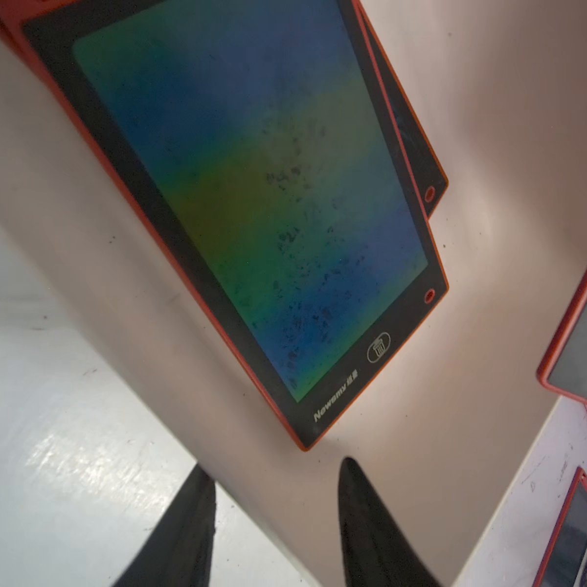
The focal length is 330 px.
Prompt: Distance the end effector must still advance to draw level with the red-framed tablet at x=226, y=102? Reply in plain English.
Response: Depth-wise, along the approach, the red-framed tablet at x=226, y=102 lies in front of the fingers by 83 millimeters.

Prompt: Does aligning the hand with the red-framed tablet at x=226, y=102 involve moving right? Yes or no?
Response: No

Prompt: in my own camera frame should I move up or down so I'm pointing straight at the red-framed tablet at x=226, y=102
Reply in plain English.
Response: To aim directly at the red-framed tablet at x=226, y=102, the end effector must shift, in its own camera frame, up.

